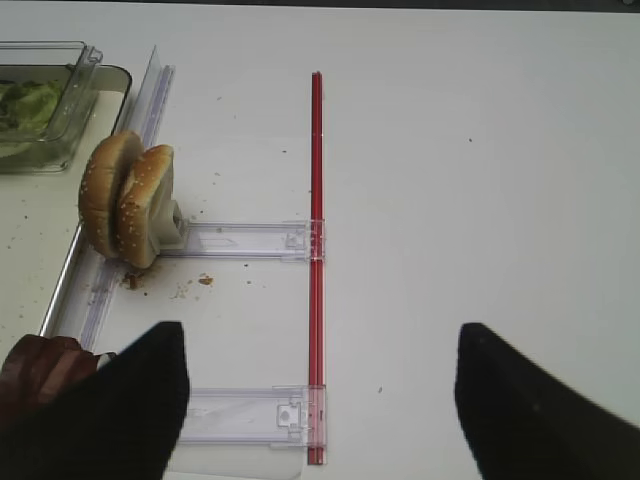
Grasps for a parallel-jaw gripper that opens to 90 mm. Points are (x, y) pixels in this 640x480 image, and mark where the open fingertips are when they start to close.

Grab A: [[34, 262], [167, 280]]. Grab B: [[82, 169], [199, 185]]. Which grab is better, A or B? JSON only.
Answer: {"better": "B", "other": "misses"}

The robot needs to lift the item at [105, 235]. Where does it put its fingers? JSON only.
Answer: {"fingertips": [[67, 209], [186, 175]]}

